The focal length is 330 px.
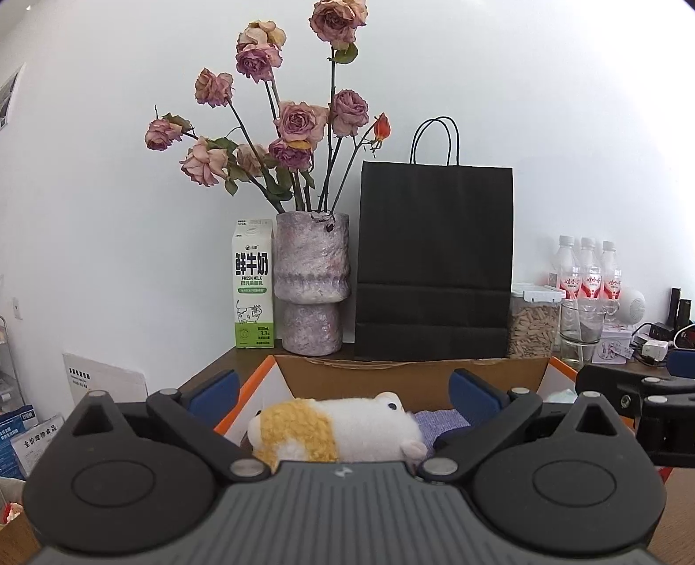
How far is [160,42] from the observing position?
616mm

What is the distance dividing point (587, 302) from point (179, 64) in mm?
1077

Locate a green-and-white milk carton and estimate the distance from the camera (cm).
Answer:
[254, 284], 56.6 cm

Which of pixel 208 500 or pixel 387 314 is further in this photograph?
pixel 387 314

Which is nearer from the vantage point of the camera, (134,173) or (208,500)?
(208,500)

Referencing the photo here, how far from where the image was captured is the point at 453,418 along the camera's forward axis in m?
0.321

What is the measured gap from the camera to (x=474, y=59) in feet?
1.787

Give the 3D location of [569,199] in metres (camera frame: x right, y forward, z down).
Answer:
(0.462, 0.557, -0.176)

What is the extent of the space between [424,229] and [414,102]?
0.281 metres

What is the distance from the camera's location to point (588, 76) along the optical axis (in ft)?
1.660

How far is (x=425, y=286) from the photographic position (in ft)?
1.690

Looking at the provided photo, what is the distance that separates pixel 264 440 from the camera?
0.184 metres

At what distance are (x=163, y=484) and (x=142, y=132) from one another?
2.912ft

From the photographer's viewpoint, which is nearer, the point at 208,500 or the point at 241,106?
the point at 208,500

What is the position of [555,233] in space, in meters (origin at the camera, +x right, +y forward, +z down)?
(0.423, 0.571, -0.103)

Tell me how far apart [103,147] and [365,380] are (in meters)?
0.914

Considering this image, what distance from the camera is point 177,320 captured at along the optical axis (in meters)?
0.702

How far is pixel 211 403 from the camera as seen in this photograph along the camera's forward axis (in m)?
0.110
